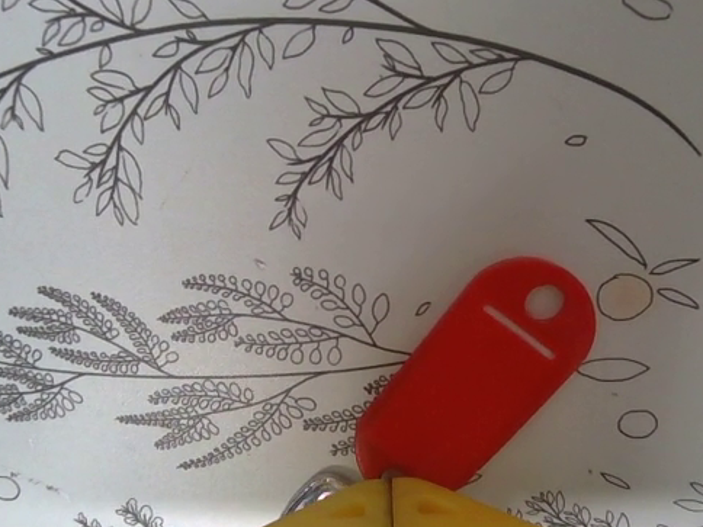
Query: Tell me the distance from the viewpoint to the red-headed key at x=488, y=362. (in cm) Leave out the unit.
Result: 8.8
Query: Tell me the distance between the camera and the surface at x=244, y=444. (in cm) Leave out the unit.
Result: 10.1
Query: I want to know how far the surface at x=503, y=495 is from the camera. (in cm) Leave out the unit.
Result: 9.7
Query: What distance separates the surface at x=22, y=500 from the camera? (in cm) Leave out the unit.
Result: 11.0
